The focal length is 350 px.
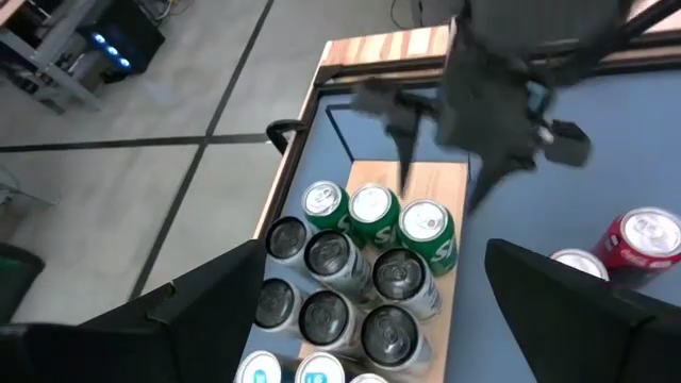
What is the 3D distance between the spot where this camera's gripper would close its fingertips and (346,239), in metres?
0.276

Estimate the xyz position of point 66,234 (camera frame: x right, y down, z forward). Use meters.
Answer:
(-1.684, 0.243, 2.069)

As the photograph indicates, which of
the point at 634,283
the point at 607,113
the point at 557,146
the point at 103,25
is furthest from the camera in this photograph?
the point at 103,25

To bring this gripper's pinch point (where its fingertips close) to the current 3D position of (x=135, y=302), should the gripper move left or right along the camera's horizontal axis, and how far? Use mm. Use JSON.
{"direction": "left", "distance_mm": 50}

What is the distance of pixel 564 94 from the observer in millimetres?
609

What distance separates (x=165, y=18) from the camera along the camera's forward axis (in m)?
3.049

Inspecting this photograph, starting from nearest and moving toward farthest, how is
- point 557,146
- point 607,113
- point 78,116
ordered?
1. point 557,146
2. point 607,113
3. point 78,116

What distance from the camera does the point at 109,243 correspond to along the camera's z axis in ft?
6.303

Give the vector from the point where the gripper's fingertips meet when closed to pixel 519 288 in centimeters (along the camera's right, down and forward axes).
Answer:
(3.5, 0.5, -2.1)

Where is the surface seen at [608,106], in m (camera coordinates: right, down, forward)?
(0.442, -0.147, 0.569)

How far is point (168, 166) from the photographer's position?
6.728ft

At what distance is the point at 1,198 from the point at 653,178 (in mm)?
2869

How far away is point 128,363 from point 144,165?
2.417 m

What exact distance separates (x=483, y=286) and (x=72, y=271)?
7.364 feet

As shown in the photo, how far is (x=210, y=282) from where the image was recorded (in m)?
0.075

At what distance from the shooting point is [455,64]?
208 millimetres

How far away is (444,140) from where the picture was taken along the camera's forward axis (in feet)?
0.795

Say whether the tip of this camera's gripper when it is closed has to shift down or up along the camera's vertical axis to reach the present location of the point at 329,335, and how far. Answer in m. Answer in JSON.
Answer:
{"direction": "down", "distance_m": 0.119}

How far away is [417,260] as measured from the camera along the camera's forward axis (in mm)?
347

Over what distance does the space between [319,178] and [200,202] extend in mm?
1357

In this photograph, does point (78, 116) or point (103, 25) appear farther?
point (78, 116)

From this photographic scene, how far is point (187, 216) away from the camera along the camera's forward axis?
1.818m

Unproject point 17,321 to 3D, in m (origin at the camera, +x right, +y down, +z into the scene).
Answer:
(-1.780, 0.695, 1.864)

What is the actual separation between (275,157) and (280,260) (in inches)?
57.21

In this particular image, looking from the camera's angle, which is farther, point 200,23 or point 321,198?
point 200,23

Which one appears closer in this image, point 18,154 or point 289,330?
point 289,330

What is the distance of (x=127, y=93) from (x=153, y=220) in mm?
1330
